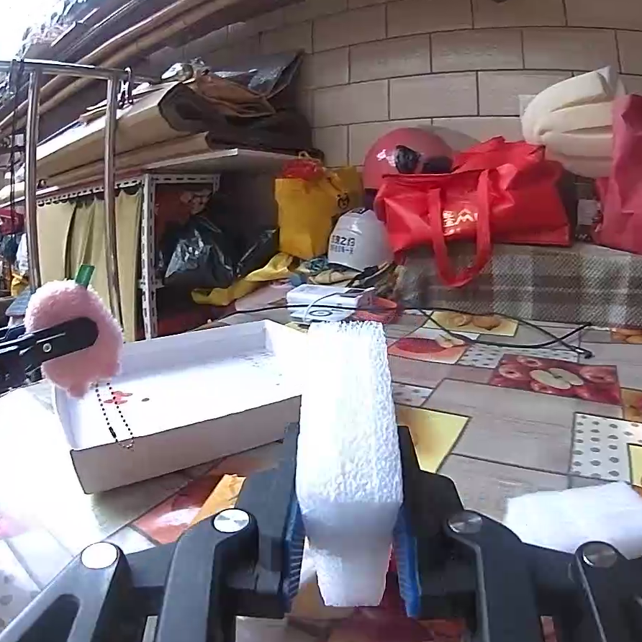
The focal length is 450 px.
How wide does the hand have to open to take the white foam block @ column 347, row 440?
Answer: 0.8 inches.
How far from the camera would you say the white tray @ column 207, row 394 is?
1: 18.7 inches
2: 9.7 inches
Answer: 1
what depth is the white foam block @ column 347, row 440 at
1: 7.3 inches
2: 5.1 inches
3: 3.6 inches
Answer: 3
